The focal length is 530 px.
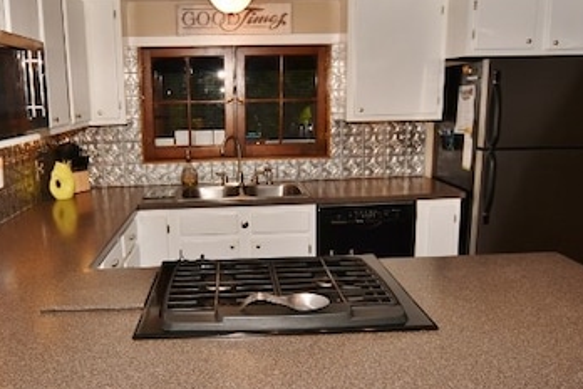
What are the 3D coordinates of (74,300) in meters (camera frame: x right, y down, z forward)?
(-0.68, 0.33, 1.59)

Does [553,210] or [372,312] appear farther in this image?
[553,210]

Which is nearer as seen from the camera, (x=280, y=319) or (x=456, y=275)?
(x=280, y=319)

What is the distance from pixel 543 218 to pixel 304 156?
159 centimetres

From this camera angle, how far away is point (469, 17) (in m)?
3.34

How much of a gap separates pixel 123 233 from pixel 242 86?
5.17 feet

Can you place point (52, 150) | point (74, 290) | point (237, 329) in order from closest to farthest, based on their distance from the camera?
point (237, 329)
point (74, 290)
point (52, 150)

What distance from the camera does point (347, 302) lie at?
59.6 inches

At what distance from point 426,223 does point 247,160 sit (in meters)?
1.30

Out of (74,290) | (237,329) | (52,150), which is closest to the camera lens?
(237,329)

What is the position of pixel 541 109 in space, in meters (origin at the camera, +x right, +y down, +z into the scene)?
(1.47, -0.50, 3.36)

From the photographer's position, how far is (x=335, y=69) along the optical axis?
388 centimetres

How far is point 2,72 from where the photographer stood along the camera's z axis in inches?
67.0

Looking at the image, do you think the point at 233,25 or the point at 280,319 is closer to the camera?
the point at 280,319

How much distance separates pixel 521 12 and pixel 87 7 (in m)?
2.63

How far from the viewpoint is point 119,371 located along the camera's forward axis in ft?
3.83

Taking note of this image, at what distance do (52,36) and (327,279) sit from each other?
193 cm

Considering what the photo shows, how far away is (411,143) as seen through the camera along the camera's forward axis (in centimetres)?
405

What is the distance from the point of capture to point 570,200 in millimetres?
3496

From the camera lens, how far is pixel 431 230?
352 centimetres

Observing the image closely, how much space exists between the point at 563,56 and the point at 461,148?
0.78 m

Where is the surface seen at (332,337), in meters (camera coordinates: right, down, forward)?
(0.10, 0.37, 1.38)

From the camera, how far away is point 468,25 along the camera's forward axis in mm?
3350
